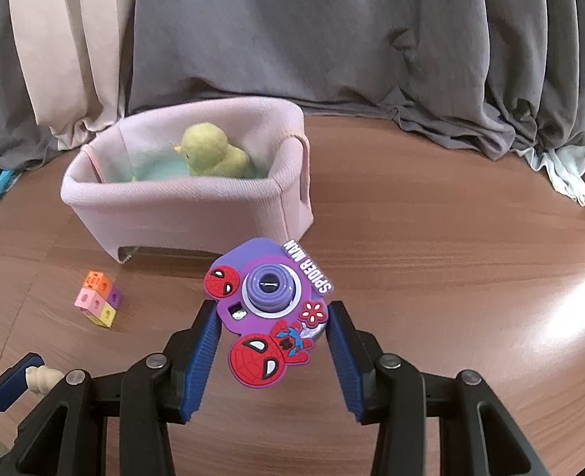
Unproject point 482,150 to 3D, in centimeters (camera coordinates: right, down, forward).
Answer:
(34.2, -15.2, 40.1)

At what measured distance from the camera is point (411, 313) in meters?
0.230

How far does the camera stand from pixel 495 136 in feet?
1.201

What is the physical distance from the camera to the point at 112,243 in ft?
0.811

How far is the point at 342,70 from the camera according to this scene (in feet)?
1.332

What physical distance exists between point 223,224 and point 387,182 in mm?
236

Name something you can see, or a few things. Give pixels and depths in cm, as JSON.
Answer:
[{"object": "yellow-green plush duck", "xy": [212, 153], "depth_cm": 24.6}, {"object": "pink fabric basket", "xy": [189, 208], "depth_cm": 19.4}]

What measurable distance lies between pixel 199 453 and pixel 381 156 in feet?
1.370

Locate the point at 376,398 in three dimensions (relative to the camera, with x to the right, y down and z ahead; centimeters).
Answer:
(2.5, 4.6, 6.9)

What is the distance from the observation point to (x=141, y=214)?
20.4cm

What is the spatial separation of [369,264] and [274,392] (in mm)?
149

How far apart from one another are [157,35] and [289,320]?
463 mm

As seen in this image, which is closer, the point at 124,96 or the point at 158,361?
the point at 158,361

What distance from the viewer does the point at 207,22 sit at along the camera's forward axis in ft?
1.114

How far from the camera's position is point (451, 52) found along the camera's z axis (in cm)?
29.3

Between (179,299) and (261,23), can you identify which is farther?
(261,23)

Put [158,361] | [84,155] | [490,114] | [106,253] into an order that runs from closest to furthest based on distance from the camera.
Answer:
1. [158,361]
2. [84,155]
3. [106,253]
4. [490,114]

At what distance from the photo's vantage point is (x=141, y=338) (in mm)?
217
